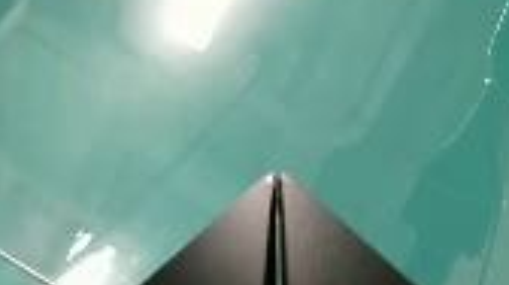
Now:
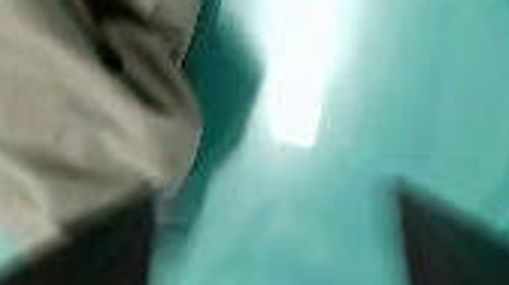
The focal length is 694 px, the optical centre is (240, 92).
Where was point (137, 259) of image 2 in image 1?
on the gripper
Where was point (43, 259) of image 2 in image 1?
on the gripper
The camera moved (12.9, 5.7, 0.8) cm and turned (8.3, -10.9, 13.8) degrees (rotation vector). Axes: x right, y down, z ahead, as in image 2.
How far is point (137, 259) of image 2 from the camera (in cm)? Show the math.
Same point in image 1: it moves with the camera, so can't triangulate
Depth ≈ 13.5 cm
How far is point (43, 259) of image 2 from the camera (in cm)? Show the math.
Same point in image 1: it moves with the camera, so can't triangulate
Depth ≈ 11.8 cm
